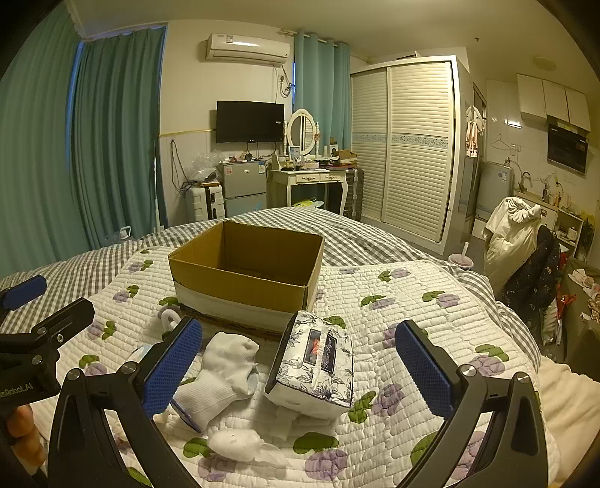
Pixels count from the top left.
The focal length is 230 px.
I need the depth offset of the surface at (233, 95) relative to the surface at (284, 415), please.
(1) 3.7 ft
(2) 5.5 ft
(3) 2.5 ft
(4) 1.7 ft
2
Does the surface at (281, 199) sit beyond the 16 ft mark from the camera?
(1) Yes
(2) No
2
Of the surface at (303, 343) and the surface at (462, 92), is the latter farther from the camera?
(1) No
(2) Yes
2
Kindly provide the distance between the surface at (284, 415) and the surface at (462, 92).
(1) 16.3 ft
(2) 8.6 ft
2
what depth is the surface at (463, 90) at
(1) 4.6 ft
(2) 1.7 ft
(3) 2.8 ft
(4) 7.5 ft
1
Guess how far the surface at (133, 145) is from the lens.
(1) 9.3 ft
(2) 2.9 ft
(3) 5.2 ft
3
